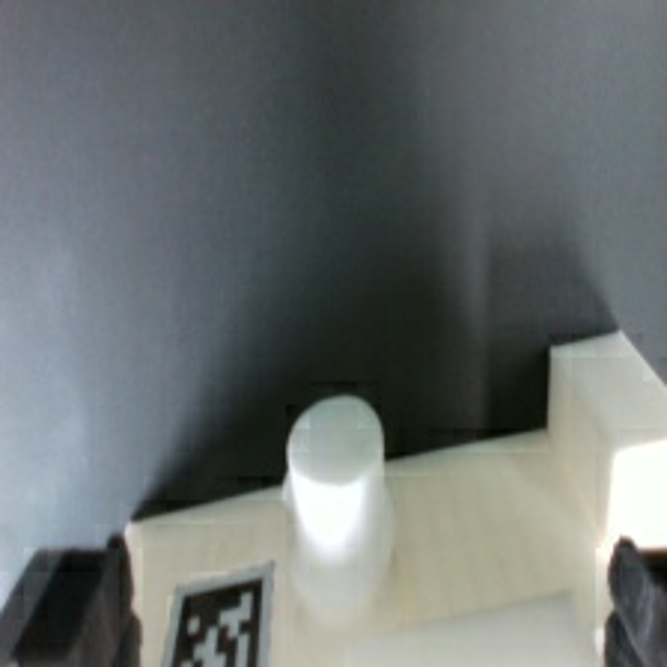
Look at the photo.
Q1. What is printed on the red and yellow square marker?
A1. The marker is black and white, with a blocky pattern.

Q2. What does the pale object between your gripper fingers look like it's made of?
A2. Probably plastic.

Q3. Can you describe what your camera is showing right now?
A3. A pale off-white object with a rounded upright post, a raised block at one end and a black-and-white square marker sits against a plain dark grey surface, with dark gripper fingers at the lower corners.

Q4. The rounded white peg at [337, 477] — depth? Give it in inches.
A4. 3.6 in

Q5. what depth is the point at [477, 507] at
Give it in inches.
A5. 4.8 in

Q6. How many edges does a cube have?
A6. Twelve.

